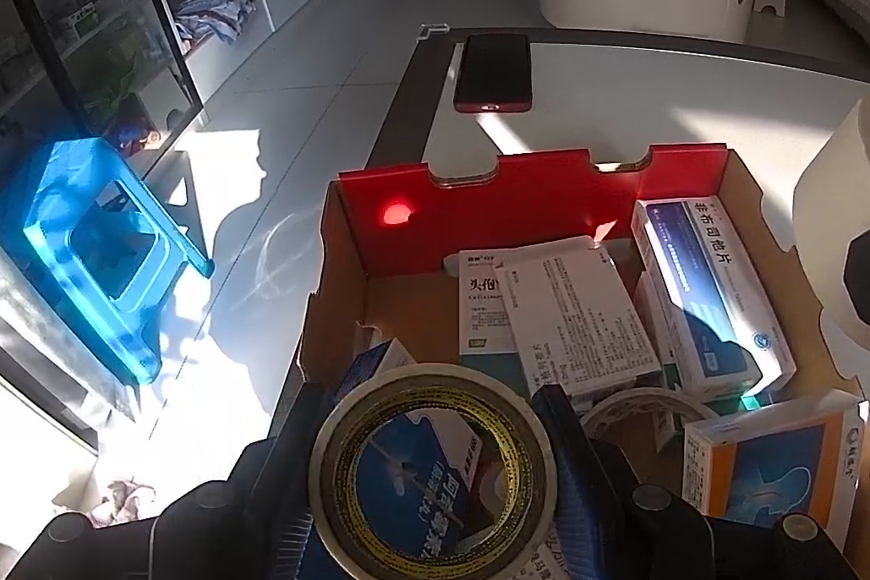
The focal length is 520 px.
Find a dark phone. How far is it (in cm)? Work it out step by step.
Location: (492, 71)
Opposite edges: (456, 73), (532, 73)
Span in the image = 532 − 456 = 76 px
Actual span ≈ 6.7 cm
Distance from the camera = focal length × actual span ÷ span in the image = 520 × 6.7 ÷ 76 = 45.8 cm
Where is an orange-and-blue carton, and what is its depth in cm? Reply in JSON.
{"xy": [770, 477], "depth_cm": 14.2}
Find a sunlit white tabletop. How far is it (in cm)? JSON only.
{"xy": [606, 99], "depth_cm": 40.5}
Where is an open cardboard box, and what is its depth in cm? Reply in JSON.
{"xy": [345, 285], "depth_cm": 28.9}
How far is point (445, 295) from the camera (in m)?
0.318
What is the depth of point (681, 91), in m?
0.408
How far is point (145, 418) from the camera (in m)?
0.871
